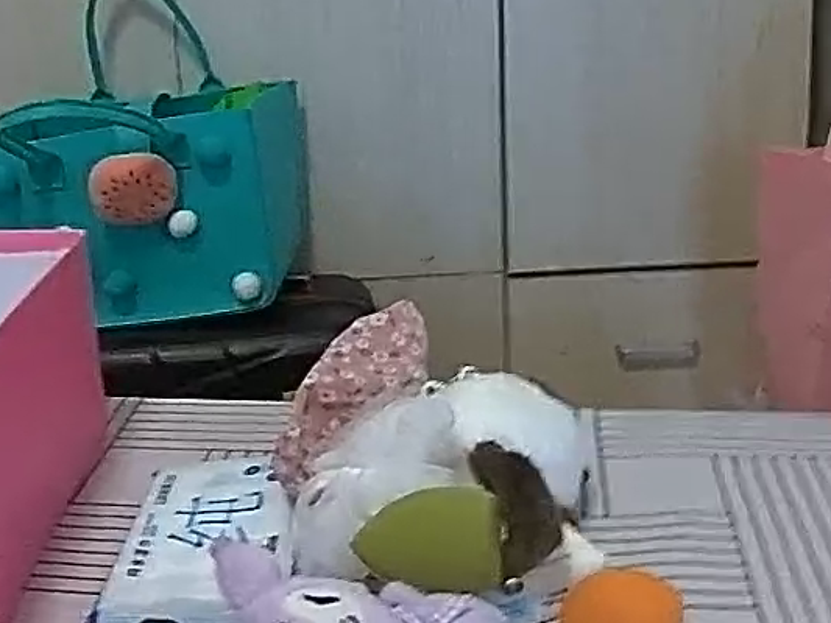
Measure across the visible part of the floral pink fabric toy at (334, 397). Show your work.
Actual size ≈ 8.4 cm
Edge pixels: (276, 446), (423, 324)
Size in pixels = √((423 - 276)² + (446 - 324)²) = 191 px
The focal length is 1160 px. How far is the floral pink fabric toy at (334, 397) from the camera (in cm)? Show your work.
Depth = focal length · actual size / size in pixels = 1160 · 8.4 / 191 = 51.0 cm
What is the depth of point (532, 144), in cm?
128.1
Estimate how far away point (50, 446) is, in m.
0.490
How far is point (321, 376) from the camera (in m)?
0.472
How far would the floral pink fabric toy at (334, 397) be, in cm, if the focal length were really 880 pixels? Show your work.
Depth = focal length · actual size / size in pixels = 880 · 8.4 / 191 = 38.7 cm
